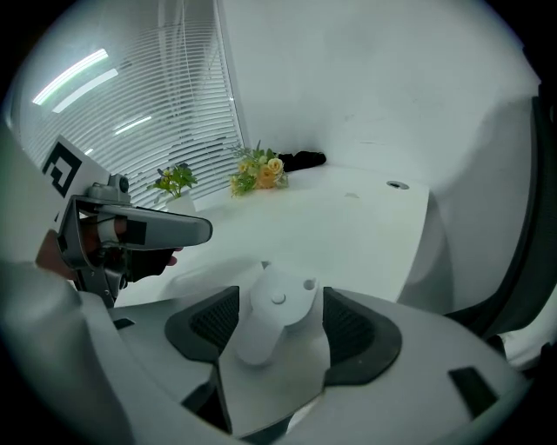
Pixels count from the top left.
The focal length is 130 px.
Can you tell if pixel (352, 170) is more than 100cm away from the camera? (Y/N)
N.
Where along the depth axis is pixel (232, 157), counting from the camera (cm)? Reply in plain English.
Looks like 54cm.
Quick one: depth of pixel (209, 198) (cm)? Reply in plain English.
About 45cm from the camera.
distance camera pixel (338, 145)
I need it in cm. Reply in plain English.
Depth: 48cm.
Which is closer to the camera if you compare pixel (231, 215) and pixel (283, 177)? Reply in plain English.
Pixel (231, 215) is closer to the camera.
